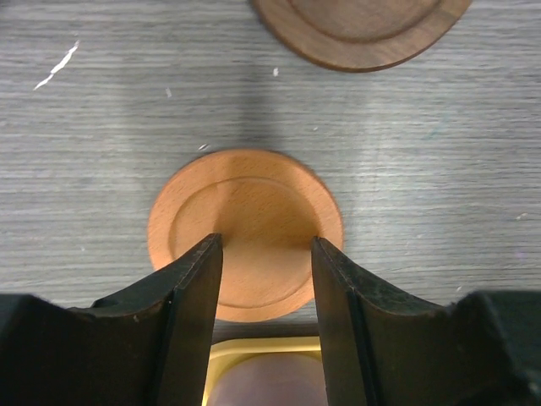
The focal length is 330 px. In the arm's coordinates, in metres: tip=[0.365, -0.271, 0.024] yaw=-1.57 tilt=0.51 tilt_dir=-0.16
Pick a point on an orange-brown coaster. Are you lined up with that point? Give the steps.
Orange-brown coaster: pixel (267, 203)
Where the gripper would land: (265, 238)
Offset right in the picture ≈ 0.001 m
Offset up in the picture ≈ 0.017 m
Picture right, in the arm's axes = (cos(yaw), sin(yaw)) = (cos(-1.57), sin(-1.57)) = (0.001, -1.000)
Picture up, in the arm's axes = (-sin(yaw), cos(yaw)) = (1.000, 0.001)
Move = offset right × picture right + offset up × picture up = 0.001 × (0.001, -1.000) + 0.017 × (1.000, 0.001) = (0.017, -0.001) m
Goal = tip + move = (0.365, -0.271) + (0.017, -0.001) = (0.382, -0.272) m
Distance to move = √(0.017² + (-0.001)²) = 0.017 m
Lined up (within 0.02 m)? 0.017 < 0.02, so yes
